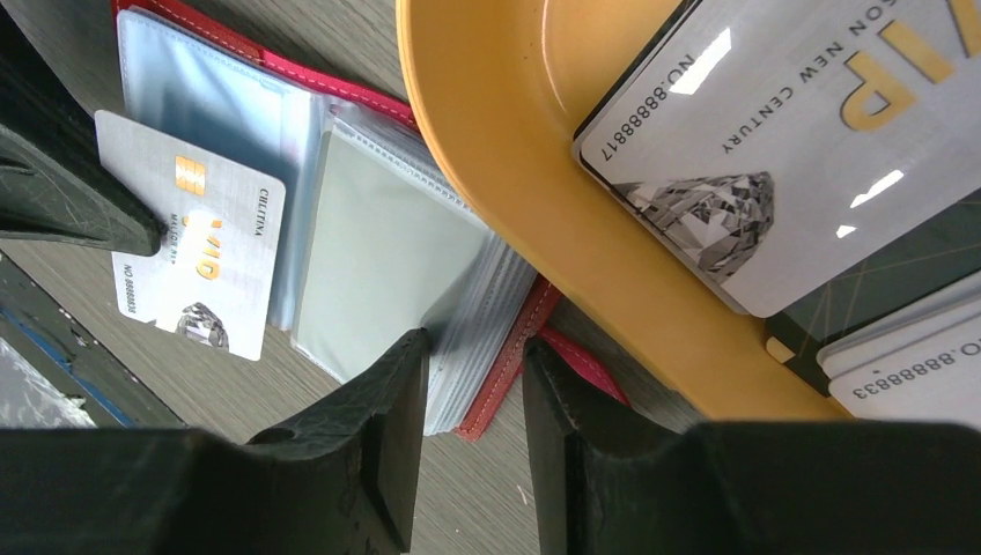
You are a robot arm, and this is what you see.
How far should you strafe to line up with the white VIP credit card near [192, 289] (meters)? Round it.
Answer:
Left 0.10 m
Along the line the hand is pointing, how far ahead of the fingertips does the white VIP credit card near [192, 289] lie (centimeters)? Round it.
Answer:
3 cm
